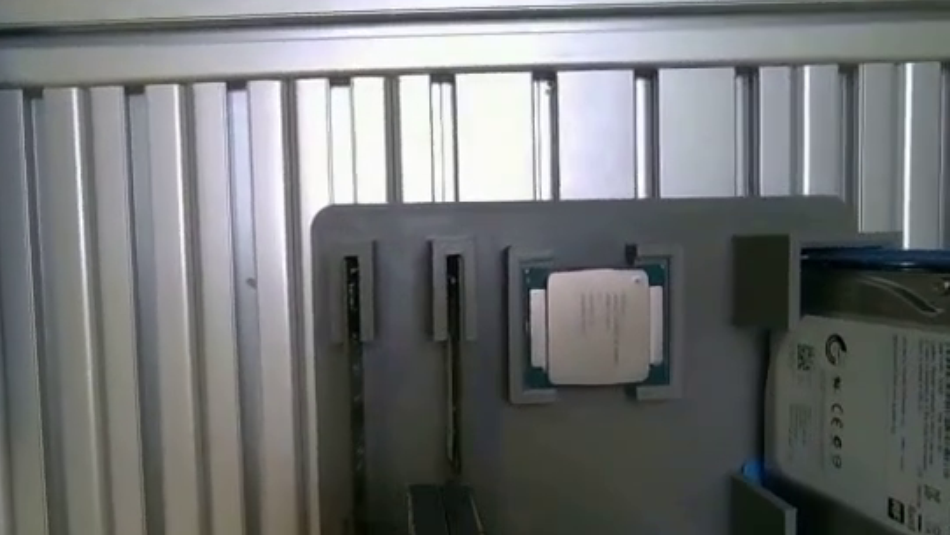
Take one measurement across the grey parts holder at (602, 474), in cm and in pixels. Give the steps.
True span: about 17.2 cm
Edges: (318, 398), (759, 398)
Span in pixels = 759 - 318 = 441 px
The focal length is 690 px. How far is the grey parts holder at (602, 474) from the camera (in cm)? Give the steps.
Distance = focal length * true span / span in pixels = 690 * 17.2 / 441 = 26.9 cm
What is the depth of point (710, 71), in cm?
26.8
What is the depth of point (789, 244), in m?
0.226
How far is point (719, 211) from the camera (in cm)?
26.3
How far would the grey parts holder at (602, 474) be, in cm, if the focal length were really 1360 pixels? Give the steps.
Distance = focal length * true span / span in pixels = 1360 * 17.2 / 441 = 53.0 cm
